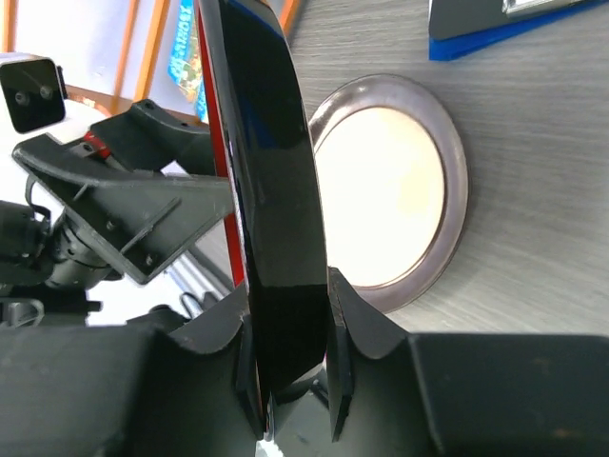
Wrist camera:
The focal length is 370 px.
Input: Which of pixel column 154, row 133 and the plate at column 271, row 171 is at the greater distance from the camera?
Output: pixel column 154, row 133
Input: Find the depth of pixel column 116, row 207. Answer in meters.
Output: 0.207
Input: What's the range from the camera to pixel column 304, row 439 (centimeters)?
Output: 42.7
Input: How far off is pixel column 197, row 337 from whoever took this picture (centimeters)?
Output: 7.5
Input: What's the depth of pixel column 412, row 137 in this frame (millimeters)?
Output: 328
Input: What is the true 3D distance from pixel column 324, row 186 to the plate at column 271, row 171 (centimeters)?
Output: 34.1
